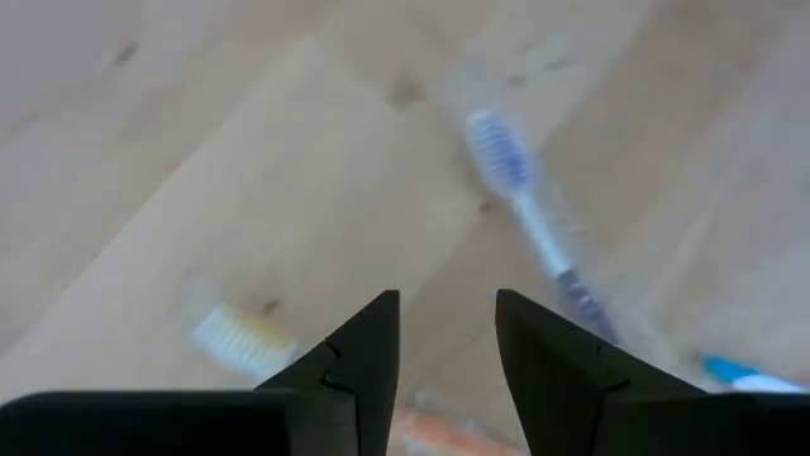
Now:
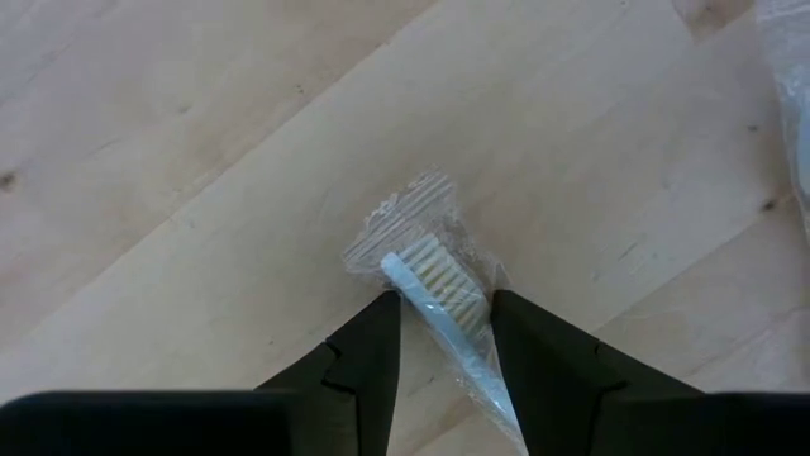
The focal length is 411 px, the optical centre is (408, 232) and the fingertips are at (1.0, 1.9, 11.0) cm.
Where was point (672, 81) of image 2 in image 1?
[392, 140]
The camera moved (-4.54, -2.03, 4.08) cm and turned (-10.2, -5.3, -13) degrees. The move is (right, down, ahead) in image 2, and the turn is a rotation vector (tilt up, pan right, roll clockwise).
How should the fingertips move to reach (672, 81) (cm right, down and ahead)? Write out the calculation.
Match in image 1: (392, 140)
Lens distortion: small
Without the rotation = (392, 140) rotated by (10.2, 5.3, 13) degrees = (461, 62)
Disparity in x = 461 - 672 = -211 px
Pixels from centre = 461 - 408 = 53 px
Depth = (focal length * move right - pixels from centre * move ahead) / disparity = (411 * (-4.54) - 53 * 4.08) / (-211) = (-1865.94 - 216.24) / (-211) = -2082.18 / (-211) = 9.9 cm
Right of the camera = (x - centre x) * depth / focal length = (672 - 408) * 9.9 / 411 = 6.4 cm
Down from the camera = (y - centre y) * depth / focal length = (81 - 232) * 9.9 / 411 = -3.6 cm
From the fingertips = (right, down, depth) - fingertips = (6.4, -3.6, 9.9) - (1.0, 1.9, 11.0) = (5.4, -5.5, -1.1) cm
Between the fingers? no
